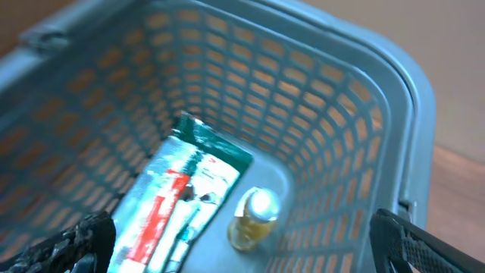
If the flat packet near 178,201 and the small bottle near 251,216 traded places in a tray, with the small bottle near 251,216 moving to where the flat packet near 178,201 is, which way in the image would the small bottle near 251,216 move, right or left?
=> Left.
Suppose a straight sweep across the picture passes the flat packet near 178,201 and then the small bottle near 251,216. Does it end on the right or left side?
=> Right.
